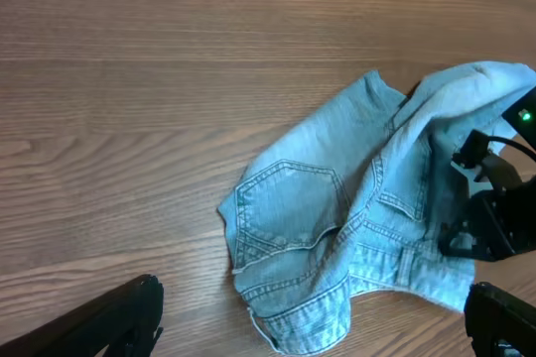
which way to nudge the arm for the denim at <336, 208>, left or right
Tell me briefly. Right, that's it.
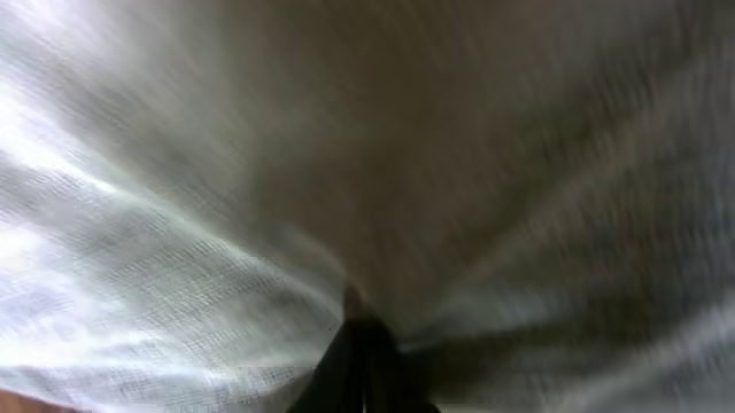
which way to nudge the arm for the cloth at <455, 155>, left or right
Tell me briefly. Right, that's it.
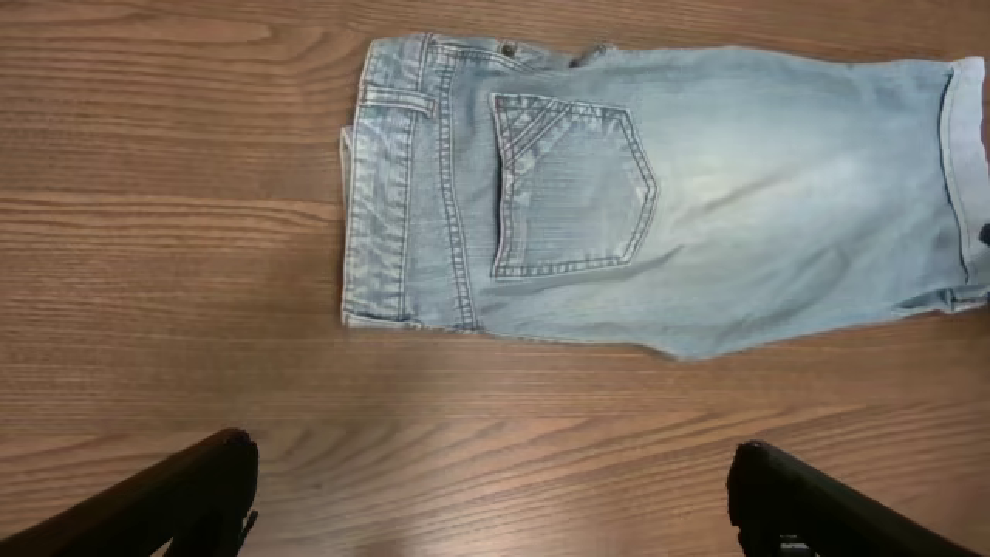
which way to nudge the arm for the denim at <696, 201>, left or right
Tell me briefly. Right, that's it.
